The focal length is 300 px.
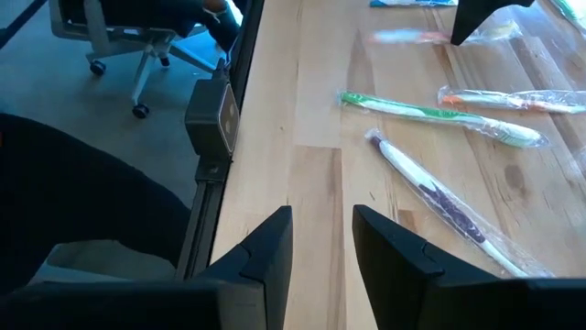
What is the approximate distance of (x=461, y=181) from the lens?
10.05 inches

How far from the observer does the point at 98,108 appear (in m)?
1.33

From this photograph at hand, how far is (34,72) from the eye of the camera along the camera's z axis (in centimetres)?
143.8

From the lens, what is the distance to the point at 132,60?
4.949ft

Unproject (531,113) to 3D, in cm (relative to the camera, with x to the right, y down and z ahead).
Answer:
(24.2, -5.3, 30.5)

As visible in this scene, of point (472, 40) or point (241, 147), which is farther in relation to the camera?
point (472, 40)

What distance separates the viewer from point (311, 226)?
0.745ft

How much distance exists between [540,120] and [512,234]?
145 millimetres

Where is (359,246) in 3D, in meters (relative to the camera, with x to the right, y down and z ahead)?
(0.019, 0.026, 0.095)

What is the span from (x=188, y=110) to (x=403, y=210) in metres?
0.18

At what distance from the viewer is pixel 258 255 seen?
0.224 ft

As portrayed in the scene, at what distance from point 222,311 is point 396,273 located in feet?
0.15

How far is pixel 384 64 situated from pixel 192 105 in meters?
0.22

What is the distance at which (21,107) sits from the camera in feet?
4.32

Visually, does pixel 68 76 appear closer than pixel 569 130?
No

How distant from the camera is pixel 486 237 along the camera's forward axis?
0.738 ft

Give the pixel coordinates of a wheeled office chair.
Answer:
[119,37]

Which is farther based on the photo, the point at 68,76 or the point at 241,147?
the point at 68,76
